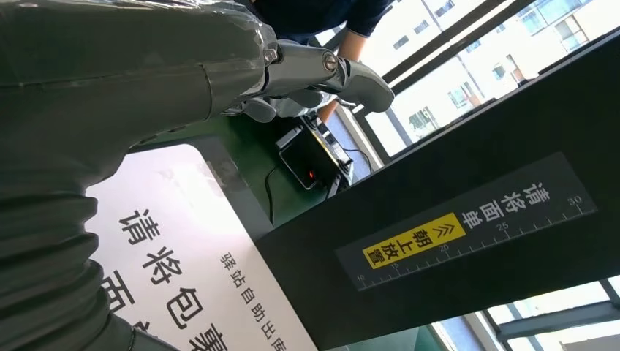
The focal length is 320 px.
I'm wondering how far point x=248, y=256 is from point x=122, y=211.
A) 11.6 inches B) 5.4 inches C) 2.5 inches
B
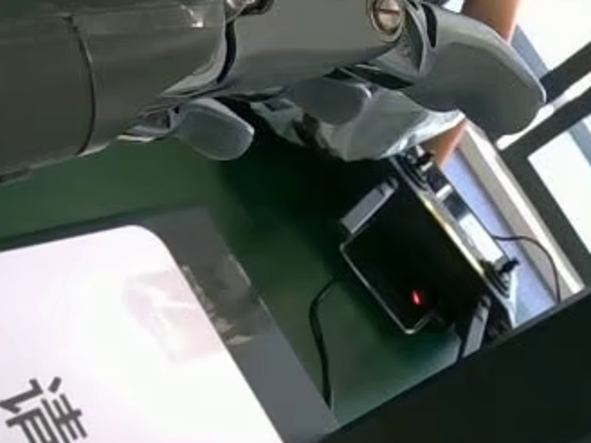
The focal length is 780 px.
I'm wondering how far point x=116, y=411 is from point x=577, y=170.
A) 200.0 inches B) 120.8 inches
B
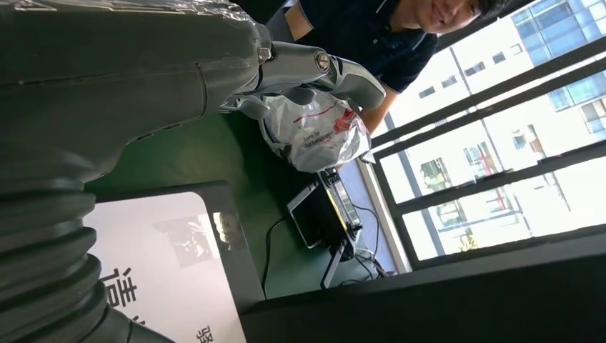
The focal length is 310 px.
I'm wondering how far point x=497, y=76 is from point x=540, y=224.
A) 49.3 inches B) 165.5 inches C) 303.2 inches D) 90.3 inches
A
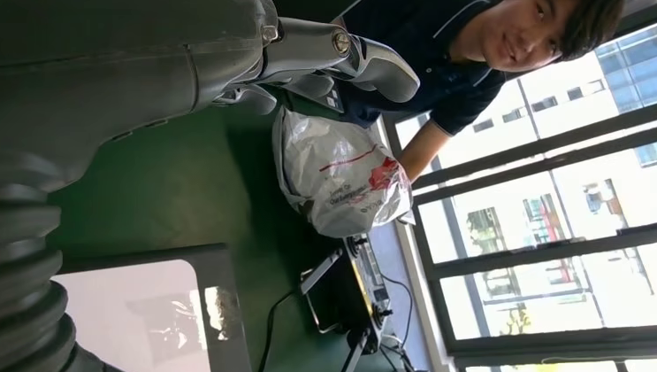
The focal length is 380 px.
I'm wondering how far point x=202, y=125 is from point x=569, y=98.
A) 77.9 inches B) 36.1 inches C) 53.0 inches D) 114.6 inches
D
